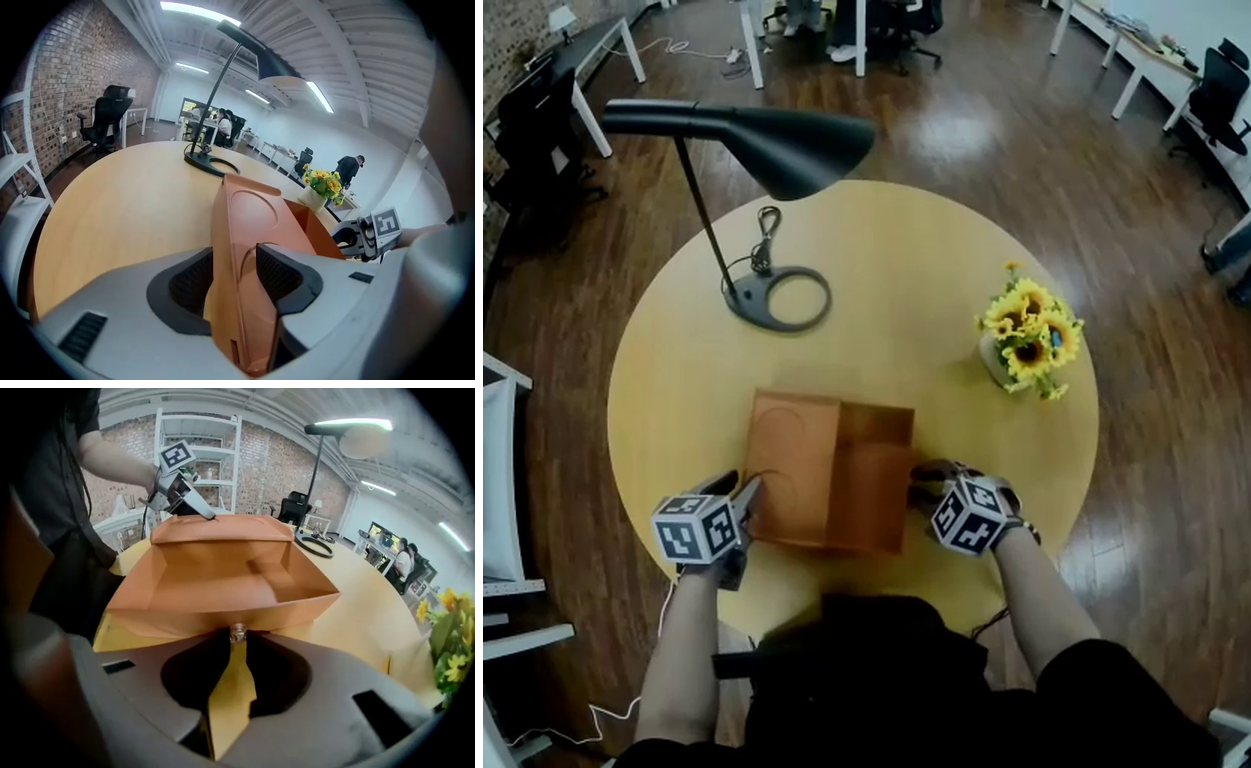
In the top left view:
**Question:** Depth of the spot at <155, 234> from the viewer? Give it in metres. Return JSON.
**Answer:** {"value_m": 0.138}

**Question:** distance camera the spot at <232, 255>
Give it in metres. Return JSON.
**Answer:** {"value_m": 0.094}

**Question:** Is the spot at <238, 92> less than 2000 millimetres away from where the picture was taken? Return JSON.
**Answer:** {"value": false}

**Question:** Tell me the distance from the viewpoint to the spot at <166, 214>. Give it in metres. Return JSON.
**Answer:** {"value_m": 0.174}

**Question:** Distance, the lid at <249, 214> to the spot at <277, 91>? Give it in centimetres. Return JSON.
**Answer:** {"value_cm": 477.4}

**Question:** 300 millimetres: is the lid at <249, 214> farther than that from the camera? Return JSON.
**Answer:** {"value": false}

